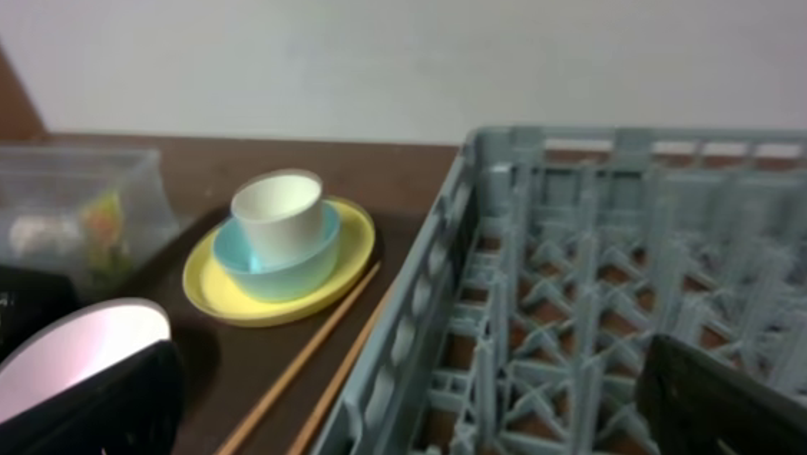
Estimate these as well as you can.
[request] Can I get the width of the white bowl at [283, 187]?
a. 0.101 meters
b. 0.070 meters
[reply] b
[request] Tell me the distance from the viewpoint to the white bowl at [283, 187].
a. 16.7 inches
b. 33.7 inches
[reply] a
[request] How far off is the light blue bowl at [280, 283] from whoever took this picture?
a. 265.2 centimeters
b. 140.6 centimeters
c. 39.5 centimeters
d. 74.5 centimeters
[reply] c
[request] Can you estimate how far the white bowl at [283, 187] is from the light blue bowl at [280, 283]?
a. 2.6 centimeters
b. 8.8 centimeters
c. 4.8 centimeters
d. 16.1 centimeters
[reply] b
